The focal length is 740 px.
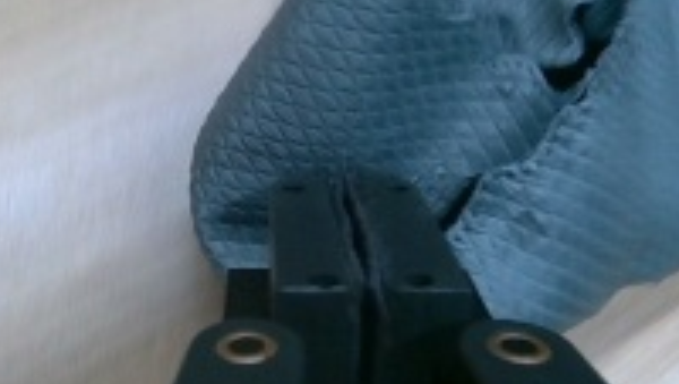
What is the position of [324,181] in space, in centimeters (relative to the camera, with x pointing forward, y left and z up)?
(11.6, 0.3, 0.2)

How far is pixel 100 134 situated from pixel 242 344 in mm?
80

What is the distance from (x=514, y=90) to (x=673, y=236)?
0.041m

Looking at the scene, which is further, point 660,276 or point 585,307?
point 660,276

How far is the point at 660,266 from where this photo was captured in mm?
147

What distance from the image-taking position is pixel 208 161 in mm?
119

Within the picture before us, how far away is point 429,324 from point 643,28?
0.102 m

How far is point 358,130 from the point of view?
0.406 ft

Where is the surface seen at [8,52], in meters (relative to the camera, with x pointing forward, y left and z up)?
(0.142, 0.066, 0.028)

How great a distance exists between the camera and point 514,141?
0.435 feet

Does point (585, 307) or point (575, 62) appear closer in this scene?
point (585, 307)

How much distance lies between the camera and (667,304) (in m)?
0.151

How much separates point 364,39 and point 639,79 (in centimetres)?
6.0

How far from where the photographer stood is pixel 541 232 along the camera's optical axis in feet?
0.397

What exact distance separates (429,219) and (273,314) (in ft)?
0.089

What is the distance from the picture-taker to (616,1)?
0.168 meters

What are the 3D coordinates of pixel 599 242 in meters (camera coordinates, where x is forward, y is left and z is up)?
(0.126, -0.042, -0.008)

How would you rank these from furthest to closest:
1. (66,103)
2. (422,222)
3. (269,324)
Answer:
(66,103) → (422,222) → (269,324)

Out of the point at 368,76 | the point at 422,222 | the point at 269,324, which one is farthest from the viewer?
the point at 368,76

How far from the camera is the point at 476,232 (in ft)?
0.387

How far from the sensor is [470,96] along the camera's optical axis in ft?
0.422

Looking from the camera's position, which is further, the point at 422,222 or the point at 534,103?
the point at 534,103

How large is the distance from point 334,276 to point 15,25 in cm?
10.0
